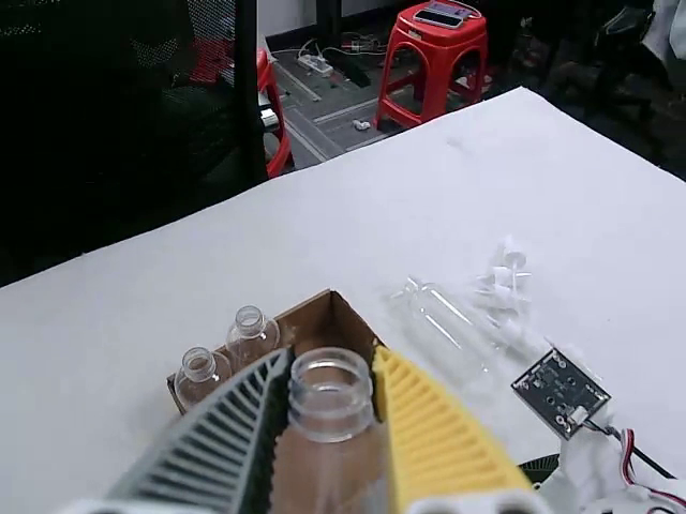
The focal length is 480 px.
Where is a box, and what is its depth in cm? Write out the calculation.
Position in the image: (325, 320)
Opposite edges: (276, 317), (373, 332)
Apparent size = √((373 − 276)² + (332 − 317)²) = 98 px
Real size ≈ 8.3 cm
Depth = focal length × real size / apparent size = 480 × 8.3 / 98 = 40.7 cm
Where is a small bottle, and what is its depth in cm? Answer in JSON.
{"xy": [206, 368], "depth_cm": 32.0}
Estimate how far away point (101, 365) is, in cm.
42.6
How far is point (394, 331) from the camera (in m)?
0.464
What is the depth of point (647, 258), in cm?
53.8
